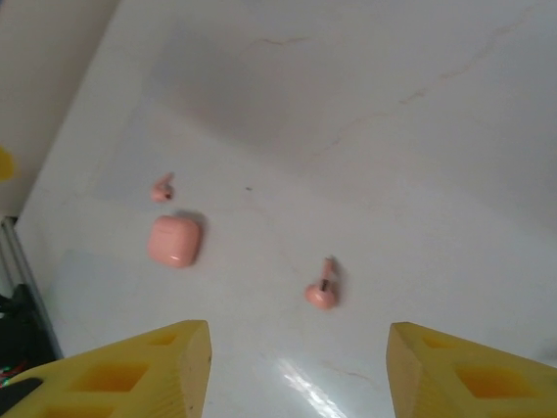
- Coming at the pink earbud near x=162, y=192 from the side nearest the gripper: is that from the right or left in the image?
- Right.
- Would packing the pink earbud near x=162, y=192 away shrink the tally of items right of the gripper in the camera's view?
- No.
